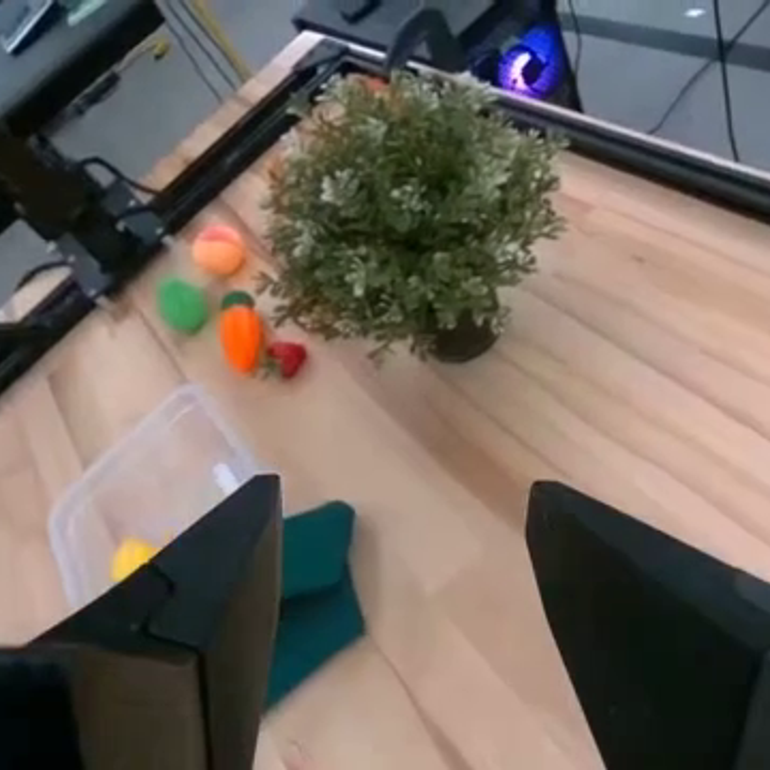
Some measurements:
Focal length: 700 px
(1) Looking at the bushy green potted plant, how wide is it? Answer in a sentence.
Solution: The bushy green potted plant has a width of 185 mm.
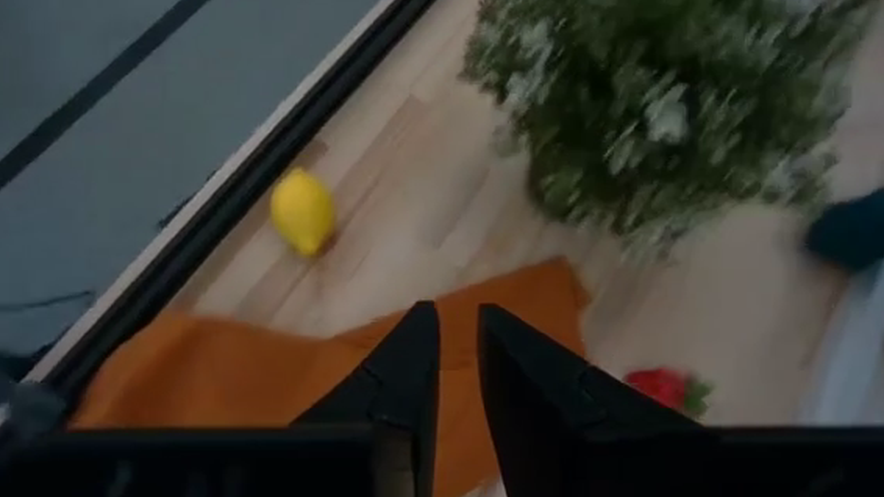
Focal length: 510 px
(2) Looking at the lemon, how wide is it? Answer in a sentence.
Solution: The lemon has a width of 53 mm.
